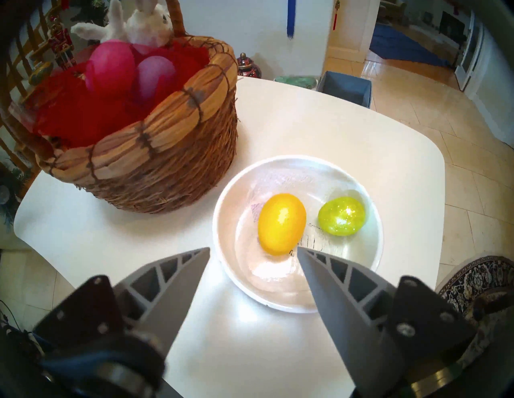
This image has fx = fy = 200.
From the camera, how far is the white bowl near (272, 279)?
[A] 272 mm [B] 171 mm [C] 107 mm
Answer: [B]
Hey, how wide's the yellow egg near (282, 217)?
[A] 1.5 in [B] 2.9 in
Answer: [A]
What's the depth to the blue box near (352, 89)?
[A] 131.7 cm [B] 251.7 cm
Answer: [A]
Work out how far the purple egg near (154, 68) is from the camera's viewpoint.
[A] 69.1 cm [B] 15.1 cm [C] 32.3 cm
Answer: [B]
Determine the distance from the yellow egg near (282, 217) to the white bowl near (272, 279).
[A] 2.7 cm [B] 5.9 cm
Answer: [B]
